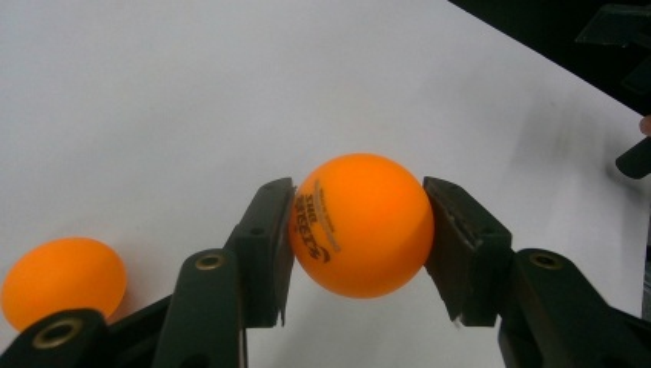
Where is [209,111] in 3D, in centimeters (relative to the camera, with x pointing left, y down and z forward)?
(8.0, -5.1, 22.9)

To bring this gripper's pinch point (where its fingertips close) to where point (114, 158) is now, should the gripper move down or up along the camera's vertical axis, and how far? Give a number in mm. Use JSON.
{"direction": "up", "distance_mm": 22}

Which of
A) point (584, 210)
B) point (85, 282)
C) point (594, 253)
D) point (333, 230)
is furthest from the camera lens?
point (584, 210)

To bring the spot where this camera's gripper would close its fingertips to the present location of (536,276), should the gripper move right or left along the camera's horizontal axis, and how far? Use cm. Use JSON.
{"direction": "right", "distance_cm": 2.7}

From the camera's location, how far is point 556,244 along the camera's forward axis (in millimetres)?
243

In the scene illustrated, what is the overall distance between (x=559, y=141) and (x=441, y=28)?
173 millimetres

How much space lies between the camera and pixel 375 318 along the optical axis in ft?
0.593

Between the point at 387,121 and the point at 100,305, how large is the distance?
0.218m

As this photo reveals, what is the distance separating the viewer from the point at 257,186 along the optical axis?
207 millimetres

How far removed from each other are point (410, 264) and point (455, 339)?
14.1 centimetres

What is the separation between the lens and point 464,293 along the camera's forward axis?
6.6cm

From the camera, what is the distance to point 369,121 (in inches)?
10.31

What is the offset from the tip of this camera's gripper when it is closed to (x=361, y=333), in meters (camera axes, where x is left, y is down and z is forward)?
(-0.009, 0.071, 0.061)

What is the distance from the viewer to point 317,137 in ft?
0.789

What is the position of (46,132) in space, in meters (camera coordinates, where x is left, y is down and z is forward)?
(0.162, -0.030, 0.192)

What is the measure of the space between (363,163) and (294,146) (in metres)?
0.156

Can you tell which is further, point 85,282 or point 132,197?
point 132,197

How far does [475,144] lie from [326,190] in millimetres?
241

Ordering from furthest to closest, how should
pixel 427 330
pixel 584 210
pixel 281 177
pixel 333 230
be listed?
1. pixel 584 210
2. pixel 281 177
3. pixel 427 330
4. pixel 333 230

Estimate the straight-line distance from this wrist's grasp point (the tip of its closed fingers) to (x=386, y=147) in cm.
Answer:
14.7

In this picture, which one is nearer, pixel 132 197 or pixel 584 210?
pixel 132 197

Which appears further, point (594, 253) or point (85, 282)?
point (594, 253)

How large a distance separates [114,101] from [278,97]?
0.109 metres

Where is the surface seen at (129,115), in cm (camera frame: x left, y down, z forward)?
(12.6, -4.4, 21.2)

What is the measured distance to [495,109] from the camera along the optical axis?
12.31 inches

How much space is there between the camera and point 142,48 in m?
0.246

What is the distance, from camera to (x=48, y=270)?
125 millimetres
